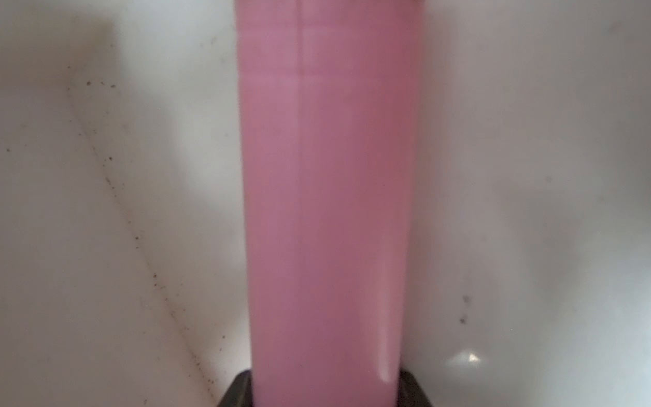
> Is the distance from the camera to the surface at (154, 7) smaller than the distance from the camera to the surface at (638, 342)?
no
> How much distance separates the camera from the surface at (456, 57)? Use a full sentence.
The surface at (456, 57) appears at a camera distance of 7.3 centimetres.
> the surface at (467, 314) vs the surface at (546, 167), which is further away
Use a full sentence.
Given the surface at (467, 314) and the surface at (546, 167), the farther one from the lens is the surface at (467, 314).
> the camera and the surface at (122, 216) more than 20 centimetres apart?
no
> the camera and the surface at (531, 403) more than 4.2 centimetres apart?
yes
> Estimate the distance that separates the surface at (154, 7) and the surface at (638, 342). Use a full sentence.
Measured in 3D, the distance from the surface at (154, 7) to the surface at (638, 342) is 14.3 centimetres.
